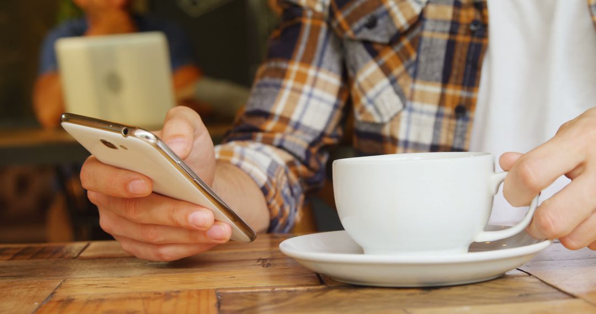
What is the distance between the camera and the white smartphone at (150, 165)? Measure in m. About 0.580 metres
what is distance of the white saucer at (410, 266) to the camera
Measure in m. About 0.513 metres
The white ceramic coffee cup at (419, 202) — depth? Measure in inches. About 21.2 inches
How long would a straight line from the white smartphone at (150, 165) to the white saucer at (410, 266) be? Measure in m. About 0.173 metres
